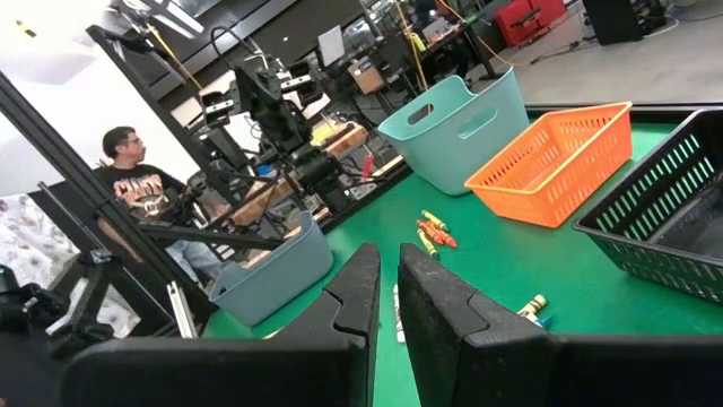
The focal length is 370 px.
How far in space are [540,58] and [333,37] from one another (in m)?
1.966

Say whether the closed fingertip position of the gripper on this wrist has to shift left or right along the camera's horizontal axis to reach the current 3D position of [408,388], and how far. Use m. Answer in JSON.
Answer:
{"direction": "right", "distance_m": 0.029}

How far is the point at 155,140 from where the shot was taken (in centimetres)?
206.9

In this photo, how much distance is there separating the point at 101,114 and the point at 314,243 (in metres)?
2.047

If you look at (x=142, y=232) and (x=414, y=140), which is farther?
(x=142, y=232)

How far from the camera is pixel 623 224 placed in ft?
0.914

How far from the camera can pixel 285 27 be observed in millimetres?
3129

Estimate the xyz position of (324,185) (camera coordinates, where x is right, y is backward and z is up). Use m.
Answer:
(-0.070, -0.746, 0.030)

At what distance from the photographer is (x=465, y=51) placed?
131.39 inches

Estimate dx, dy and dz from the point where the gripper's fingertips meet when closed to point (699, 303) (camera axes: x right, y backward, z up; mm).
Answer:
(198, -113, -44)

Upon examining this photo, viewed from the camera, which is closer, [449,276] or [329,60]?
[449,276]

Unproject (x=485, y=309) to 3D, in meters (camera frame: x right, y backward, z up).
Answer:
(0.023, -0.067, -0.020)

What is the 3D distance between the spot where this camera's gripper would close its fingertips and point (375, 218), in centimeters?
52.4

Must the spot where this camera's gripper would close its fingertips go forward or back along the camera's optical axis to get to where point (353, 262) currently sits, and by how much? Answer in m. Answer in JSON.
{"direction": "back", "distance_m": 0.019}

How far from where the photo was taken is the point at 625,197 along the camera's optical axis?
280 mm

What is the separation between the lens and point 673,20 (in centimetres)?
255.5

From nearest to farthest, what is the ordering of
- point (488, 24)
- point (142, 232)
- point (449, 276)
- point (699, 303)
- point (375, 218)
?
point (449, 276) → point (699, 303) → point (375, 218) → point (142, 232) → point (488, 24)

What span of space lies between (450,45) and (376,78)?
0.772 meters

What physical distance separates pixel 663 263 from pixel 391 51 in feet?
10.202

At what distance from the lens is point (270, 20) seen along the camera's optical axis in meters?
3.117

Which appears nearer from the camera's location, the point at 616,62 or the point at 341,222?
the point at 341,222

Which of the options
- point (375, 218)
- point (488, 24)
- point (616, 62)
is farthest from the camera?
point (488, 24)

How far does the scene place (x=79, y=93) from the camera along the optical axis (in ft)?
6.547

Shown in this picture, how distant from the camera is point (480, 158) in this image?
0.520m

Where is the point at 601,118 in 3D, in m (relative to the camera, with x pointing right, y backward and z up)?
(0.264, -0.397, 0.090)

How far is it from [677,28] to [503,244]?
3.097 metres

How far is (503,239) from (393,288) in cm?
13.3
